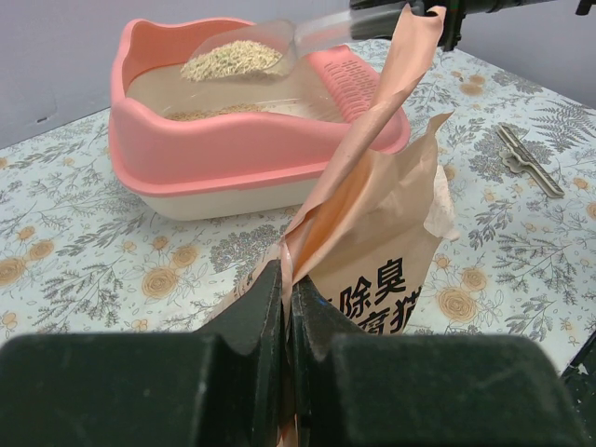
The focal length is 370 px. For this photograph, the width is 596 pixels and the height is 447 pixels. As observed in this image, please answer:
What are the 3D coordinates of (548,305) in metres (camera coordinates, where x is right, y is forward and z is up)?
(0.277, 0.389, -0.085)

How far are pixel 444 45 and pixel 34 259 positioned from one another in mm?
501

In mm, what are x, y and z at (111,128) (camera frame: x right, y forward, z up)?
(-209, 423, 115)

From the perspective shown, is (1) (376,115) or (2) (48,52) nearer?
(1) (376,115)

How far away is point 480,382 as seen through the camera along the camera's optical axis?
0.101 feet

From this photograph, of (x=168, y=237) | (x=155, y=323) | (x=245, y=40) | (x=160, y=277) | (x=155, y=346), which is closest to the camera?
(x=155, y=346)

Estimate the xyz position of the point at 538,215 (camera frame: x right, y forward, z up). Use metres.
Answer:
(0.321, 0.468, 0.015)

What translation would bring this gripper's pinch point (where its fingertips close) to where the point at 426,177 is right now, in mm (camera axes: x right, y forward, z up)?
(59, 6, 39)

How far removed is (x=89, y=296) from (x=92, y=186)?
0.18m

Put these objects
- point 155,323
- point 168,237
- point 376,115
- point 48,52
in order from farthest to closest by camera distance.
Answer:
point 48,52 > point 168,237 > point 155,323 > point 376,115

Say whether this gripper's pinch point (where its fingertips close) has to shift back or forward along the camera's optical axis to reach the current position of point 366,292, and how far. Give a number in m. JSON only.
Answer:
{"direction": "forward", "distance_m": 0.031}

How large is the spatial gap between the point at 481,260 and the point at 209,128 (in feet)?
1.11

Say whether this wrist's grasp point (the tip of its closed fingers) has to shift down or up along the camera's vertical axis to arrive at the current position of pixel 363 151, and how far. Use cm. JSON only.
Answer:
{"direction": "up", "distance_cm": 4.2}

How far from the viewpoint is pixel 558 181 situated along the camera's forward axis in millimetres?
508

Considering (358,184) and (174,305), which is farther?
(174,305)

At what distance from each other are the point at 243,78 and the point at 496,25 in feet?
2.07

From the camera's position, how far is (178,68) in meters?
0.55

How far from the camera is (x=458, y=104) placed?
2.039 feet

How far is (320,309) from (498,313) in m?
0.37

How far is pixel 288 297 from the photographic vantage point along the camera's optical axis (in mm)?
111

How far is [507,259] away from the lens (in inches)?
16.78

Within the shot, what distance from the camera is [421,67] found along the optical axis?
12.3 centimetres

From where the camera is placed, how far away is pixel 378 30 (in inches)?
12.57

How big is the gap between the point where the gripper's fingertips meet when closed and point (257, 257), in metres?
0.28

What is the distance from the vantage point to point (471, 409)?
0.03m

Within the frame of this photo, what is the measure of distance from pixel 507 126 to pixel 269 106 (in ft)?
1.28

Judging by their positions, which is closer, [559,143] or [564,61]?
[559,143]
